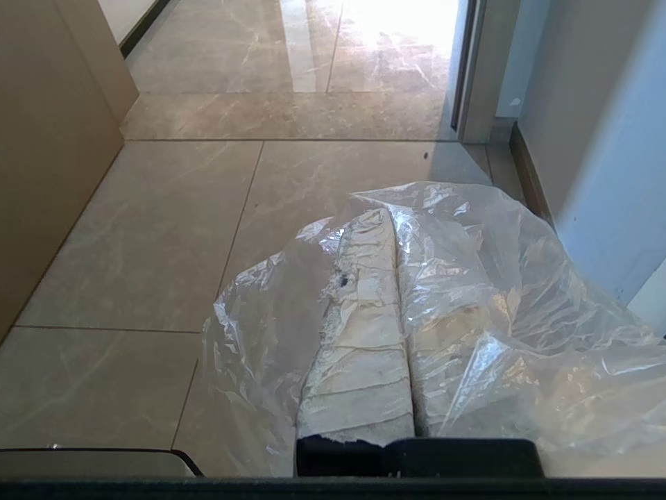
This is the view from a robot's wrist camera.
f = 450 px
From the camera's point of view, is point (12, 280) or point (146, 232) farther away? Answer: Point (146, 232)
What's the depth of point (363, 27) in this frame in centimetres? Answer: 170.1 centimetres
Which is more close to camera, point (465, 64) or point (664, 296)? Answer: Point (664, 296)
From this vantage point, how far off is point (447, 129) in centimetres? Answer: 125.4 centimetres
Tell me the distance from the camera to point (513, 79). Measure in centimetres. Answer: 107.3 centimetres
how far apart point (664, 296) and point (146, 232)
Measure in centimetres. Answer: 103.5 centimetres
